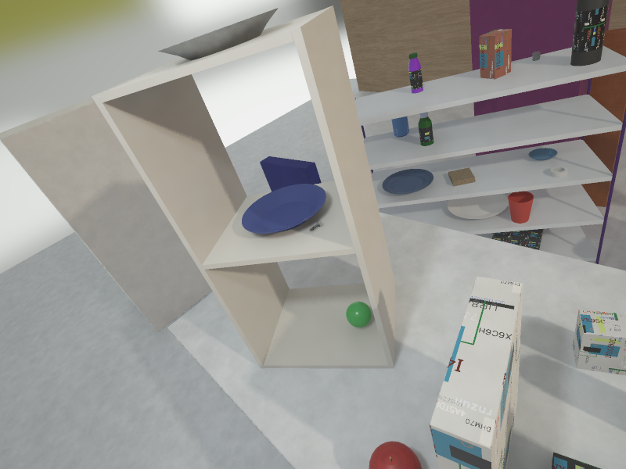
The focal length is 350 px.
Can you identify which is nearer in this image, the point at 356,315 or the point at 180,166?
the point at 180,166

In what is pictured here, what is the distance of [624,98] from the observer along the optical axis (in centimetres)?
155.9

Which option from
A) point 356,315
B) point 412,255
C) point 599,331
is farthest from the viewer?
point 412,255

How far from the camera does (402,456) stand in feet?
1.65

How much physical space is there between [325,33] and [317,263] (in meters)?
0.66

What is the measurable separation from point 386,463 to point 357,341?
0.28 m

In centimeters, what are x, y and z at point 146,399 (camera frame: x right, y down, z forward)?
(-81.1, 80.4, 172.5)

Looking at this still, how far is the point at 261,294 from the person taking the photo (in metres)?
0.81

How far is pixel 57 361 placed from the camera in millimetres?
2162

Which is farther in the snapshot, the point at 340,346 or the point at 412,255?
the point at 412,255

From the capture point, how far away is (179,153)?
0.60m

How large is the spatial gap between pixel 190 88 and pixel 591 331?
2.564 ft

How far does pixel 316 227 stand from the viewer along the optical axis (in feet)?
1.97

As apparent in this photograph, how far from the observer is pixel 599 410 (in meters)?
0.54

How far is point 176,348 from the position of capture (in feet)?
6.40

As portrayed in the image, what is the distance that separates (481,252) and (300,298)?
1.538 feet

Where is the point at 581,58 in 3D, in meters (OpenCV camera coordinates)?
(0.820, -0.538, 1.079)
